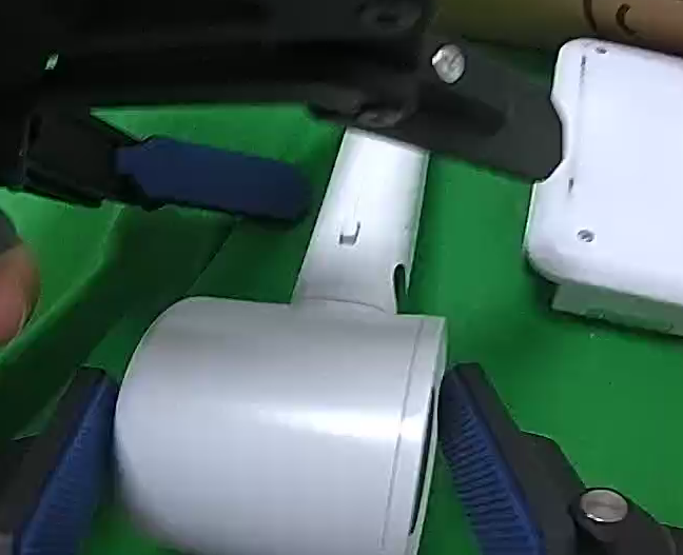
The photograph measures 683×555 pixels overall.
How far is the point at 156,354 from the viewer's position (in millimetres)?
108

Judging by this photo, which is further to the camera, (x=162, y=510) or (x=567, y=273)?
(x=567, y=273)

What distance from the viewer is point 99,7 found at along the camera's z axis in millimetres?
62

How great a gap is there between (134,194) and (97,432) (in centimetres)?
8.7

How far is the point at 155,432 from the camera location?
0.338 ft

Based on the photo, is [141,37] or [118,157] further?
[118,157]

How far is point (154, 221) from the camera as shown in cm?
20.1

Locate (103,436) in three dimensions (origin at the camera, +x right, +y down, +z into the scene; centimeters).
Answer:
(-4.0, 2.8, 10.4)

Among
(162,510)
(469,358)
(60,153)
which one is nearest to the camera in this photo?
(162,510)

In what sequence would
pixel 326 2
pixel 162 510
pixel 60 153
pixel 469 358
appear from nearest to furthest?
pixel 326 2 < pixel 162 510 < pixel 60 153 < pixel 469 358

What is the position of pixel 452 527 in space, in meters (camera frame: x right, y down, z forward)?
(0.027, 0.059, 0.143)

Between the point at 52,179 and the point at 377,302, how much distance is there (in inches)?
3.33

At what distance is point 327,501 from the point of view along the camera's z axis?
96mm

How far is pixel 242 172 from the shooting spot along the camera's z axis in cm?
18.7

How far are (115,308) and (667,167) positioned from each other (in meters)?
0.166

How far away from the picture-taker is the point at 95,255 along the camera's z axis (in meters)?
0.199

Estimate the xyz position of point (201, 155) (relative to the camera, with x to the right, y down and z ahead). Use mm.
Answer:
(-40, -35, 179)

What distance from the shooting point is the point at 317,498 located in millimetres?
97

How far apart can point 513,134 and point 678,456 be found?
97 millimetres

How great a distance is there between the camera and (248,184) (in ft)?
0.617

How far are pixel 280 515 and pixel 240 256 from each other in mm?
108

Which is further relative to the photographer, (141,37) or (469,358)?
(469,358)

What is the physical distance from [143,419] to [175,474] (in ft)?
0.035
